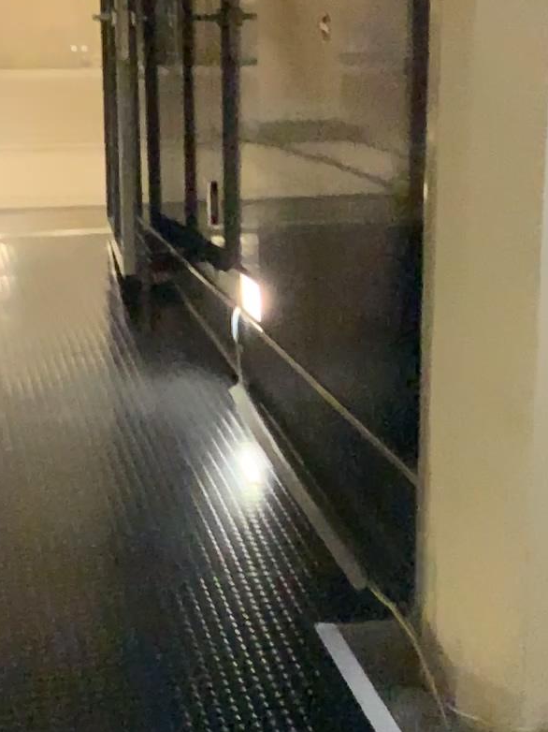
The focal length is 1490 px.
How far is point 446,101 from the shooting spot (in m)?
2.94

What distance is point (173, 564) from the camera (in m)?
3.69

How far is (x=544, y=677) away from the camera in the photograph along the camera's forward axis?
3162 millimetres

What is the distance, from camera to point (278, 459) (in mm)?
4400

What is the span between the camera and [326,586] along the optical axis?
363cm

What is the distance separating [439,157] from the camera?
299cm

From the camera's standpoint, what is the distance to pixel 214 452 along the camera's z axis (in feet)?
14.8
